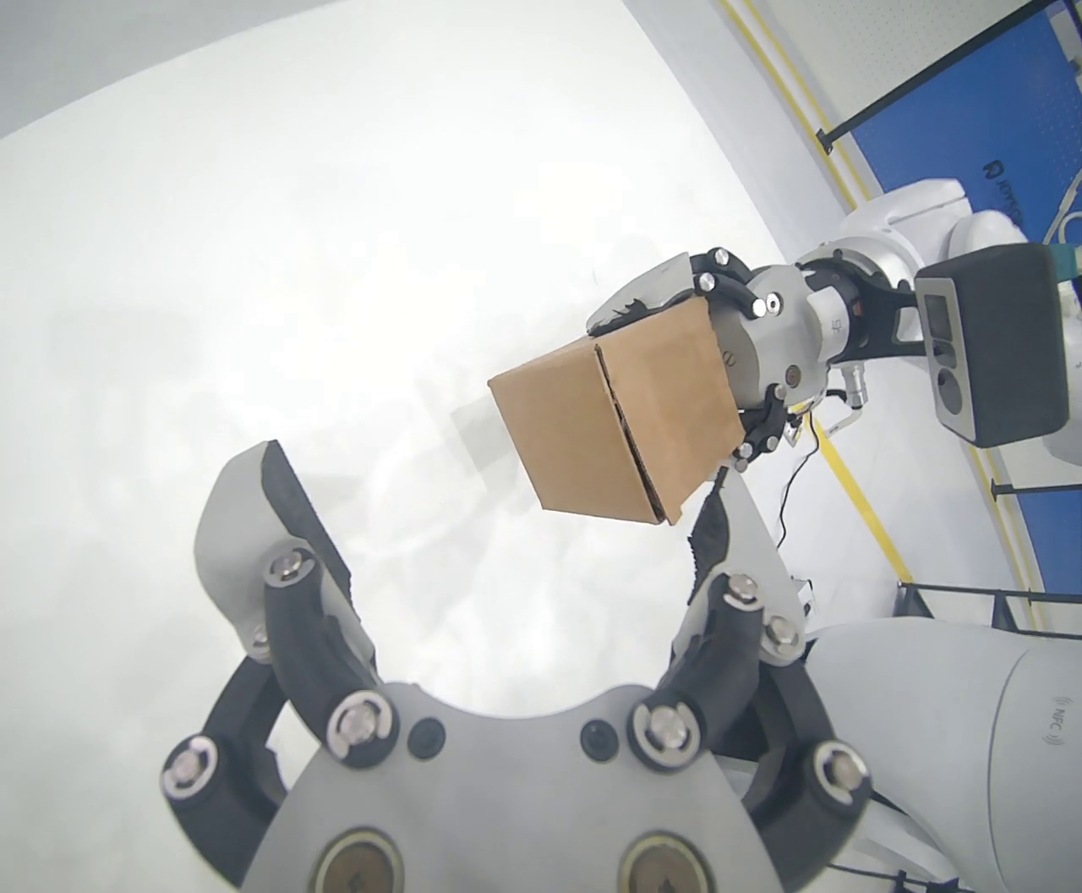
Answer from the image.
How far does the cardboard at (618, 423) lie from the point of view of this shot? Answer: 15.4cm
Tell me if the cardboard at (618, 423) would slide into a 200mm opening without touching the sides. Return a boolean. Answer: true
